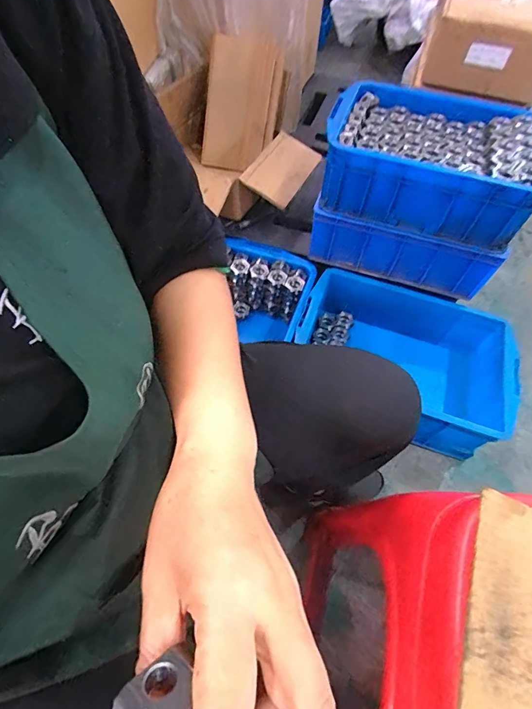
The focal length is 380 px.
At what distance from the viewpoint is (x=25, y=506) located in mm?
189

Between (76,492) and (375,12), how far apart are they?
289.2 centimetres

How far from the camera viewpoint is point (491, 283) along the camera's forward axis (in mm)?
1190

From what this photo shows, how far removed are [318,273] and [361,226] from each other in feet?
0.533

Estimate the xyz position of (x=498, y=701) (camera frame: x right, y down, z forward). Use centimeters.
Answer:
(14.7, 22.0, 25.1)

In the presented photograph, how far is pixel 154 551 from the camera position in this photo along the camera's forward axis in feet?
0.591

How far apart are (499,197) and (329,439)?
1.863 ft

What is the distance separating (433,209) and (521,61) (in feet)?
1.447

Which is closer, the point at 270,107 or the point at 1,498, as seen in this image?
the point at 1,498

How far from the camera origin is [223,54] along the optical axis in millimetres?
977

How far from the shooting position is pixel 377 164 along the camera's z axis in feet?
2.323

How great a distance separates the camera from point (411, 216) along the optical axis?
30.33 inches

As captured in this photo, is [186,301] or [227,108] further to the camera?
[227,108]

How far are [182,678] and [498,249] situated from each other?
860 mm

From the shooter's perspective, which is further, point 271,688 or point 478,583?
point 478,583

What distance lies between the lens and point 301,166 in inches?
38.22

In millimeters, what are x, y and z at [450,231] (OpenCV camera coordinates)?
(371, -248, 759)

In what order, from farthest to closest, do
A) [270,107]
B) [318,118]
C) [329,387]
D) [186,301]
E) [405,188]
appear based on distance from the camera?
[318,118], [270,107], [405,188], [329,387], [186,301]

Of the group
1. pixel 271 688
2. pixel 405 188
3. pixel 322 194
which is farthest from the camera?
pixel 322 194

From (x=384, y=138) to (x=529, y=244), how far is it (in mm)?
810

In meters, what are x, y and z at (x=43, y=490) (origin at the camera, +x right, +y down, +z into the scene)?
(-0.113, 0.069, 0.191)

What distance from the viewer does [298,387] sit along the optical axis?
0.445 m

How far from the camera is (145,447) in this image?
13.49 inches
